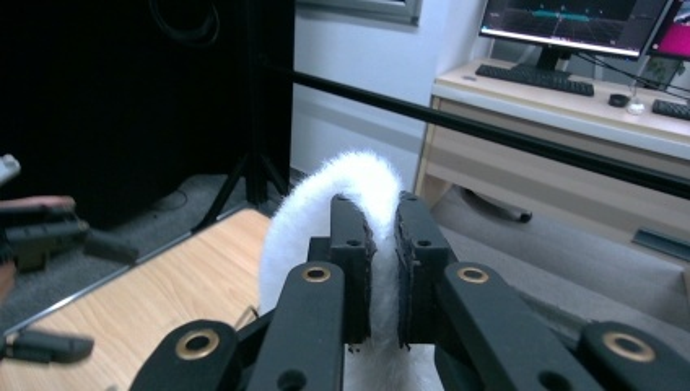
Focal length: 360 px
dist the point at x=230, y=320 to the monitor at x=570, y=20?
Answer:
Around 1.5 m.
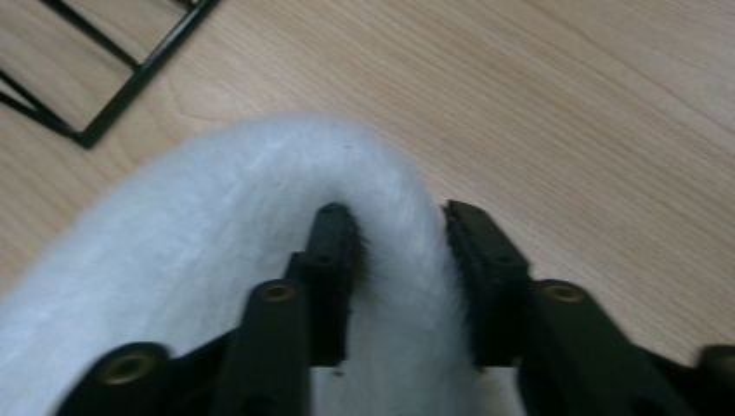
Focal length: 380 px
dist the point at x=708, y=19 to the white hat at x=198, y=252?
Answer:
Around 0.2 m.
